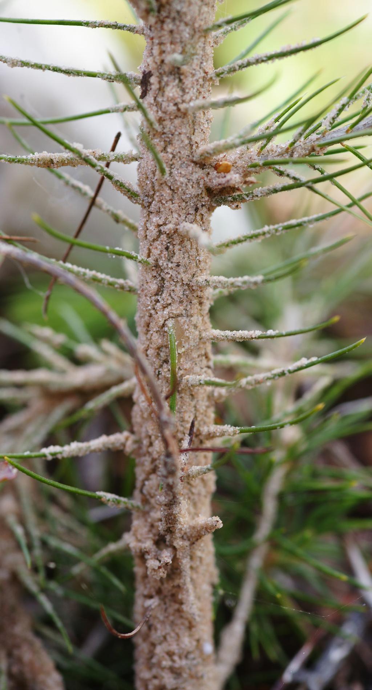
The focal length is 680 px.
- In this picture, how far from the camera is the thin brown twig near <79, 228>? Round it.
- 13 centimetres
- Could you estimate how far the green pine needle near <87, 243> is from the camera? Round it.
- 10 centimetres
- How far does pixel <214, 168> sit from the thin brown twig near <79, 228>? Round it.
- 3 centimetres
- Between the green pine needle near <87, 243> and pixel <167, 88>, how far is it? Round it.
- 3 centimetres
